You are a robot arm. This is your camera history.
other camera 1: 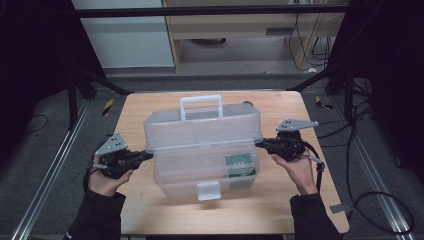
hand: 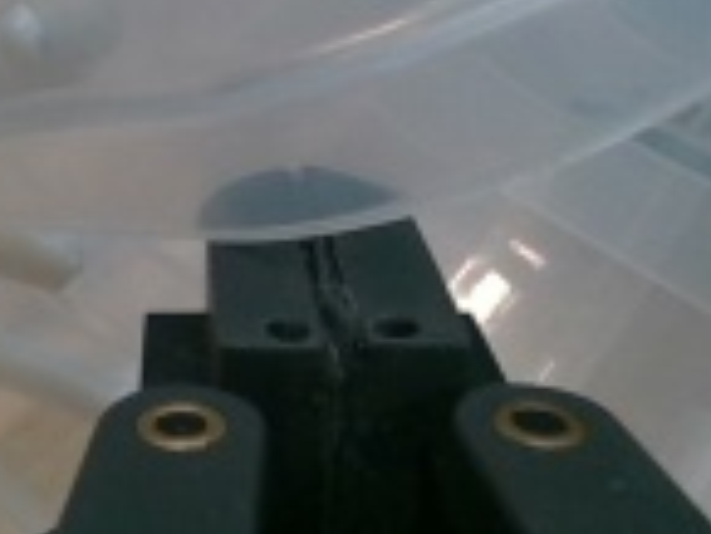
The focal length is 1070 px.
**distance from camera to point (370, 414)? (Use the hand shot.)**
8.5 centimetres, roughly.

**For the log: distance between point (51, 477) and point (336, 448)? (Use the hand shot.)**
Straight line: 20.3 centimetres.

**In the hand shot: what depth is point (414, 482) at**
About 8.6 centimetres.

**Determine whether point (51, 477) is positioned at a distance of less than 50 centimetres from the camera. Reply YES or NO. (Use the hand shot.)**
YES.

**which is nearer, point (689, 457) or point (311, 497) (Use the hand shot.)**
Point (311, 497).

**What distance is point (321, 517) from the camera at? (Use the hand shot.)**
The depth is 8.6 centimetres.

